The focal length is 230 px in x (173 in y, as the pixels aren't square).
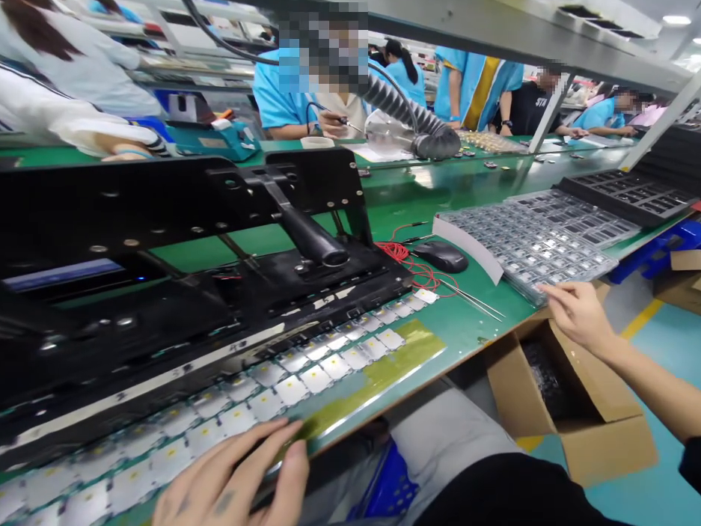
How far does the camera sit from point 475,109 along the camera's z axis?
3.770 ft

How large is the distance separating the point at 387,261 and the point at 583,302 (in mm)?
285

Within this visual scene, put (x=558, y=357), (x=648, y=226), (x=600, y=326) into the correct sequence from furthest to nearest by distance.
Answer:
(x=558, y=357), (x=648, y=226), (x=600, y=326)

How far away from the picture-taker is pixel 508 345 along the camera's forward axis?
57.5 cm

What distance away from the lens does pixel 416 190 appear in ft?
2.571

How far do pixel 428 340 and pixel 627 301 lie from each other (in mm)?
1591

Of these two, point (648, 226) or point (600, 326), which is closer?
point (600, 326)

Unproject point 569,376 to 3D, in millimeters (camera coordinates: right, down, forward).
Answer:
(764, 586, 636)

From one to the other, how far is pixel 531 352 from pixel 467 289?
30.09 inches

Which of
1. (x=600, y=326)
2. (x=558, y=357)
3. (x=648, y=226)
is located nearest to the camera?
(x=600, y=326)

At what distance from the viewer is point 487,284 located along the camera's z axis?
0.348m

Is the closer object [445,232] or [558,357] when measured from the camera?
[445,232]

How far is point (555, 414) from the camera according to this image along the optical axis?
0.610m

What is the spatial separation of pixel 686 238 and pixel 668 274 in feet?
0.980

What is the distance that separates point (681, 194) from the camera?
13.88 inches

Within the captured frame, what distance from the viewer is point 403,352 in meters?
0.295

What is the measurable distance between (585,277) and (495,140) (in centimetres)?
102.5

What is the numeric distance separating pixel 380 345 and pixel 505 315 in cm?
18.3

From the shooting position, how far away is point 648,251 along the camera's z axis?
2.352 ft

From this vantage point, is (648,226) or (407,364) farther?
(648,226)

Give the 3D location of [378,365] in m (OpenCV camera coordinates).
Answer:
(0.030, 0.161, 0.291)

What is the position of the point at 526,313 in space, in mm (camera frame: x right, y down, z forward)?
(251, 105, 289)

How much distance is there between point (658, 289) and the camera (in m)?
0.778
